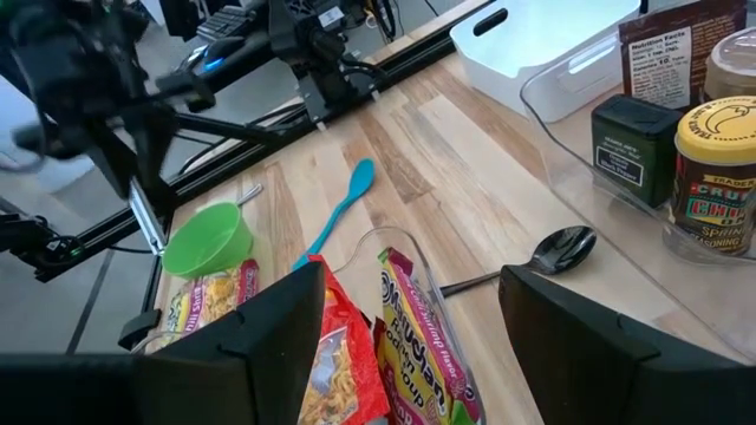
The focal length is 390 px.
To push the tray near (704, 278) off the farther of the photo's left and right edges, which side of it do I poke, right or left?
Right.

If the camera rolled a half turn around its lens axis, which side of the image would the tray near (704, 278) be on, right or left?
Left.

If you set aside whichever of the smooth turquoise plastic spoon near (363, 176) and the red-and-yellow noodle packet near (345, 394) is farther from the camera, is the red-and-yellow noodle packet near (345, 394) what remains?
Yes.

